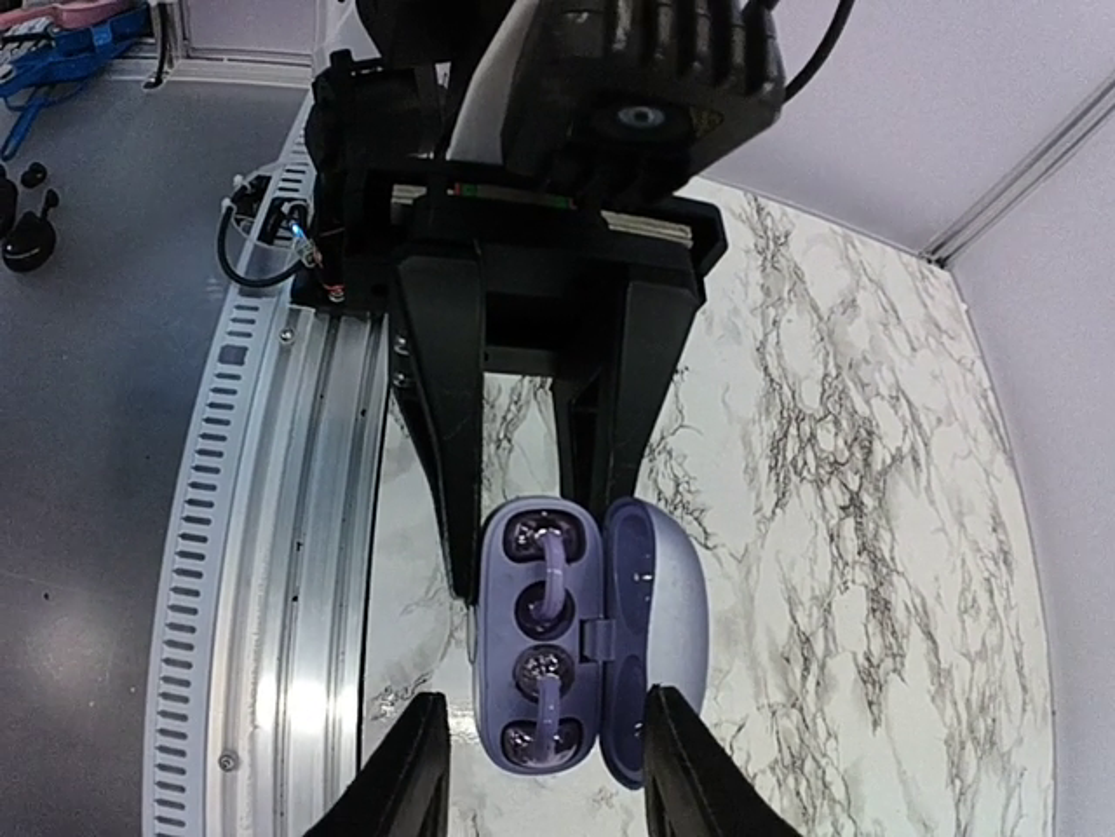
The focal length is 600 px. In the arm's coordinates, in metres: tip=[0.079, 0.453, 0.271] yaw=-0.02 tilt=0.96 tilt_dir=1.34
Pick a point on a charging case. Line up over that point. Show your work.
Charging case: at (629, 632)
Spot straight below the gripper: (513, 715)
Error right in the picture ≈ 0.023 m
Error up in the picture ≈ 0.016 m
Picture right, in the arm's axes = (cos(yaw), sin(yaw)) = (cos(-0.02), sin(-0.02)) = (1.000, -0.020)
Picture up, in the arm's axes = (-sin(yaw), cos(yaw)) = (0.020, 1.000)
Move = error right × picture right + error up × picture up = 0.023 × (1.000, -0.020) + 0.016 × (0.020, 1.000) = (0.023, 0.016) m
New position = tip + move = (0.079, 0.453) + (0.023, 0.016) = (0.102, 0.469) m
Length of the move = √(0.023² + 0.016²) = 0.028 m
Lined up before the move (within 0.02 m)? 0.028 ≥ 0.02, so no
